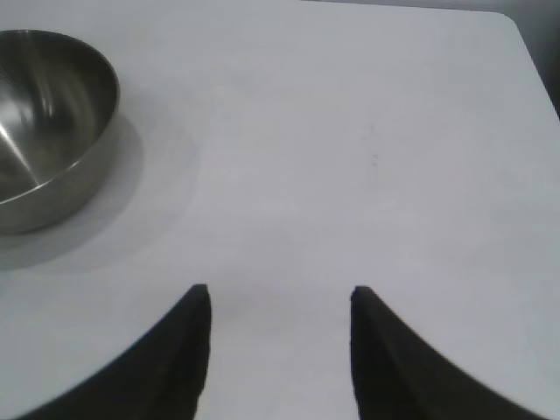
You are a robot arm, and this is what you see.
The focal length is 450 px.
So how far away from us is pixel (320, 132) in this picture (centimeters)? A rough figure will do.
46 centimeters
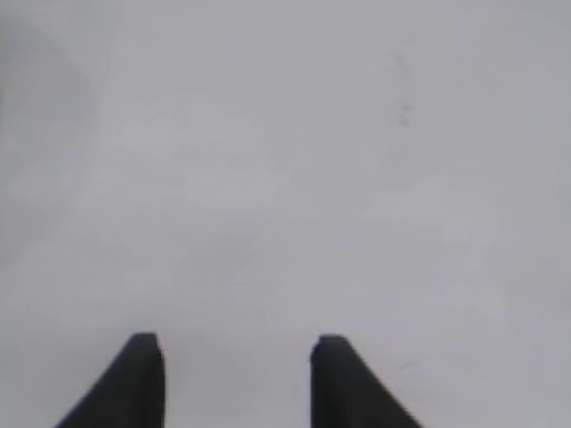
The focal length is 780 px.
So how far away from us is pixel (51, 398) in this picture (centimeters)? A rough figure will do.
34 centimeters
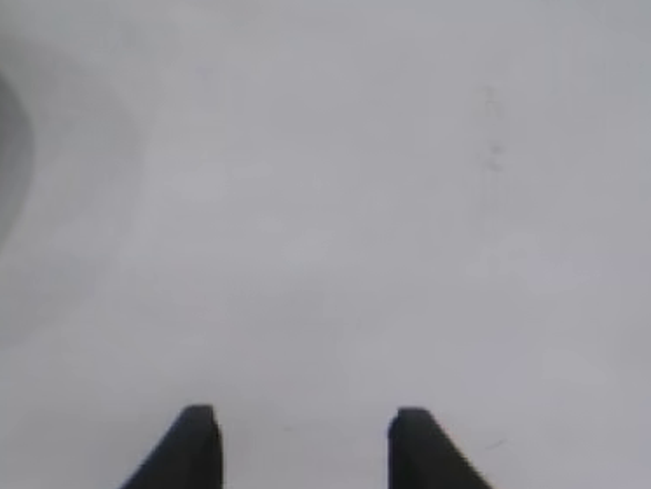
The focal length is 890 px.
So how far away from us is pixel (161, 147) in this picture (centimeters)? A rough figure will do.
44 centimeters
